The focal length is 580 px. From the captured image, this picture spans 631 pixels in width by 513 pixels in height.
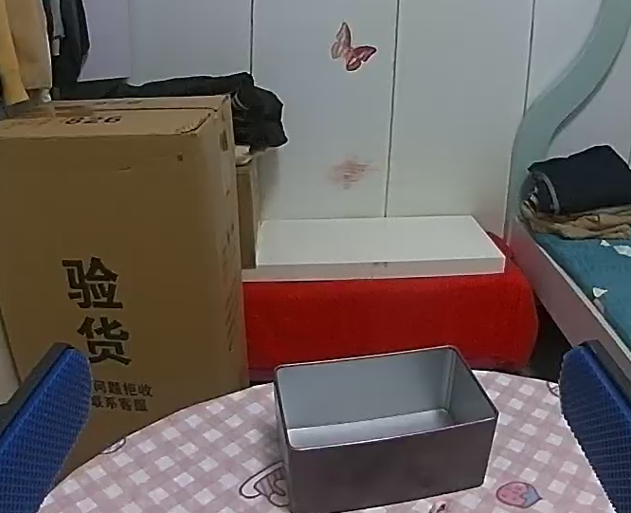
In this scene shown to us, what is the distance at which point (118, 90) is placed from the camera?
1497 millimetres

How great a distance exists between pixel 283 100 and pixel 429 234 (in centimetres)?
56.0

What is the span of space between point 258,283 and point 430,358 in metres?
1.019

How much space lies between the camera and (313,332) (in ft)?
4.884

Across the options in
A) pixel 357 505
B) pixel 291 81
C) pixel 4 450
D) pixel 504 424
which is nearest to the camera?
pixel 4 450

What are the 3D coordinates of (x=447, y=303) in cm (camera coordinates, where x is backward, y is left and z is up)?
(-147.3, -33.6, -12.5)

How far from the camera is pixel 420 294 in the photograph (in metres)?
1.457

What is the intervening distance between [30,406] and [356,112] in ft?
5.283

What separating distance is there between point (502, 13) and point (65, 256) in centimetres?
131.4

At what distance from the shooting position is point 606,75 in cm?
157.7

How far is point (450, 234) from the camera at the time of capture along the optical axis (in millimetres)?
1629

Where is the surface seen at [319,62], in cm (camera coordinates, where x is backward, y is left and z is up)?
(-156.9, -1.1, 53.8)

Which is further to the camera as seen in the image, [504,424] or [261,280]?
[261,280]

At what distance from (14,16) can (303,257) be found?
0.905 metres

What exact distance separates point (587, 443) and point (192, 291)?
959 millimetres

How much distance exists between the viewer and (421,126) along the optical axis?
5.428 ft

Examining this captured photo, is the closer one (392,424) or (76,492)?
(76,492)

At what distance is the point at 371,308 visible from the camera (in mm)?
1468

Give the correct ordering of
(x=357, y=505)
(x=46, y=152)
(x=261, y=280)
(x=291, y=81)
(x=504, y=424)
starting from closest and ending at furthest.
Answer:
(x=357, y=505), (x=504, y=424), (x=46, y=152), (x=261, y=280), (x=291, y=81)

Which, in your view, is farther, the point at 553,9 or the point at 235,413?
the point at 553,9

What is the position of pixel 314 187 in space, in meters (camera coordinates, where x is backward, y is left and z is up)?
(-1.722, 0.004, 0.203)

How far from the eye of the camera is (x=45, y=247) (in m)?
0.979

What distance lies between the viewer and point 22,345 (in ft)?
3.533
